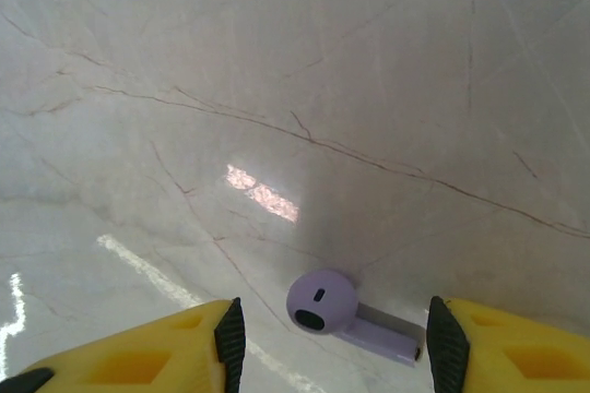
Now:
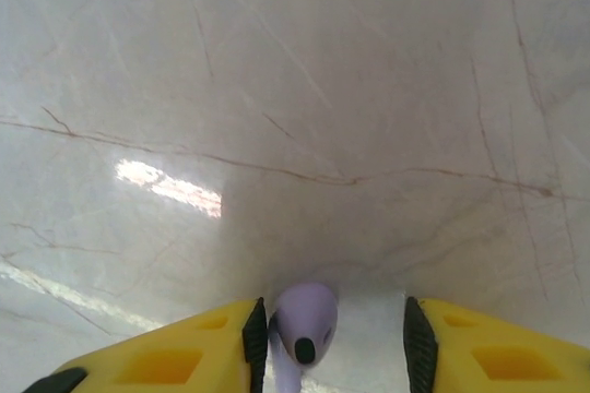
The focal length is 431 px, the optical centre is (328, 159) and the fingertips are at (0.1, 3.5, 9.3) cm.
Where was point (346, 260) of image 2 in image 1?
[565, 314]
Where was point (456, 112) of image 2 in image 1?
out of view
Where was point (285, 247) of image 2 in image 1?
[499, 287]
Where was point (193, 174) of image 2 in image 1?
[422, 197]
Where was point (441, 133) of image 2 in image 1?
out of view
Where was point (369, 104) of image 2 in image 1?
out of view
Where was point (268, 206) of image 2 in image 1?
[491, 243]
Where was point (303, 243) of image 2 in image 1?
[519, 288]
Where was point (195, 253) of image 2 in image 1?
[399, 274]
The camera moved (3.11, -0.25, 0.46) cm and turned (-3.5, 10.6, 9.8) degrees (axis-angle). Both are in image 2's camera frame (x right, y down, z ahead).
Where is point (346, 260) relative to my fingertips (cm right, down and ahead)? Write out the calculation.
Same point in image 1: (565, 314)
Lens distortion: small
With the camera's turn undone = (565, 314) rotated by (3.5, -10.6, -9.8) degrees = (485, 242)
Parallax in x = 485 - 346 = 139 px
Pixels from centre = 485 - 328 = 157 px
Depth = (focal length × move right - pixels from centre × move ahead) / parallax = (431 × 3.11 - 157 × 0.46) / 139 = (1340.41 - 72.22) / 139 = 1268.19 / 139 = 9.1 cm
Right of the camera = (x - centre x) × depth / focal length = (346 - 328) × 9.1 / 431 = 0.4 cm
Down from the camera = (y - centre y) × depth / focal length = (260 - 159) × 9.1 / 431 = 2.1 cm
From the fingertips = (right, down, depth) - fingertips = (0.4, 2.1, 9.1) - (0.1, 3.5, 9.3) = (0.3, -1.4, -0.2) cm
Between the fingers? maybe
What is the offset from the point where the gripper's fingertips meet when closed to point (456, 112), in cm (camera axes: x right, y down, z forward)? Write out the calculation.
Same point in image 1: out of view, so can't triangulate
Estimated depth ≈ 7.8 cm
Right of the camera = (x - centre x) × depth / focal length = (456 - 328) × 7.8 / 431 = 2.3 cm
Down from the camera = (y - centre y) × depth / focal length = (112 - 159) × 7.8 / 431 = -0.9 cm
From the fingertips = (right, down, depth) - fingertips = (2.3, -0.9, 7.8) - (0.1, 3.5, 9.3) = (2.2, -4.4, -1.5) cm
Between the fingers? no
